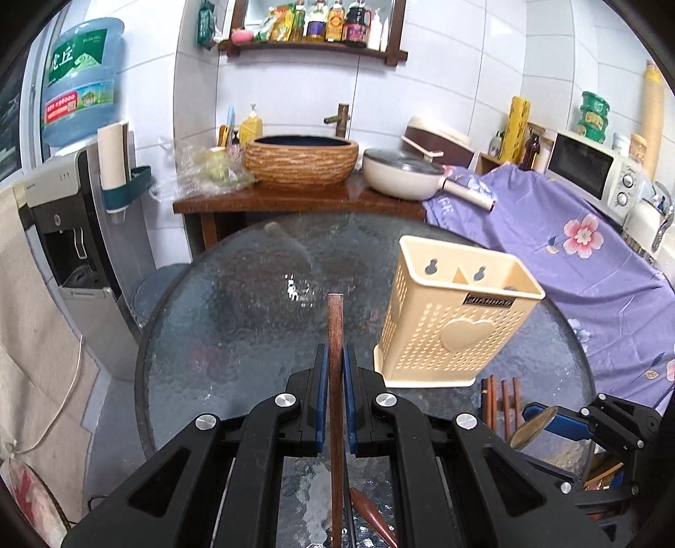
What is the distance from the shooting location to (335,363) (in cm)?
12.3

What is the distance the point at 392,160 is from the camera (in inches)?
28.34

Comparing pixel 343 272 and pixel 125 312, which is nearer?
pixel 343 272

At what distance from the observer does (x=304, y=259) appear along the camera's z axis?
1.557ft

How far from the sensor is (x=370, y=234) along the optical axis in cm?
58.2

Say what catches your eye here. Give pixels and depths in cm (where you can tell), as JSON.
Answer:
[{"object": "lidded cream pan", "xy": [401, 175], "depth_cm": 71.1}, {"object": "woven-pattern basin", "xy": [302, 162], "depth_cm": 67.0}, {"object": "round textured-glass table", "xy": [236, 320]}, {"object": "brown wooden counter", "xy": [295, 202], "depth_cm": 70.5}, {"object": "purple floral cloth", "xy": [548, 244], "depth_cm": 65.0}, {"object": "water dispenser", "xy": [63, 219]}]

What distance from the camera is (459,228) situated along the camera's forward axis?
29.96 inches

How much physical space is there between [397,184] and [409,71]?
25.79 inches

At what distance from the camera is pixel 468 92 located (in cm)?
87.7

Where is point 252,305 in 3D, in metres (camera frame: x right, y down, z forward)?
(-0.124, 0.033, 0.364)

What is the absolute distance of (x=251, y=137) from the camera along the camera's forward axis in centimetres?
88.5

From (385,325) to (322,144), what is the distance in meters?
0.872

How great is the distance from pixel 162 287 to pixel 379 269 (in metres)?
0.704

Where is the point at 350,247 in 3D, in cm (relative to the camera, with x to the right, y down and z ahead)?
(2.8, -7.3, 52.2)

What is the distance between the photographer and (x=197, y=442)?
0.186ft

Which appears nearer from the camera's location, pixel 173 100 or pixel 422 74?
pixel 173 100

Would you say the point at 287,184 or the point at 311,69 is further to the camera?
the point at 311,69

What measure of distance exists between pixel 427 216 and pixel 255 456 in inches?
32.44
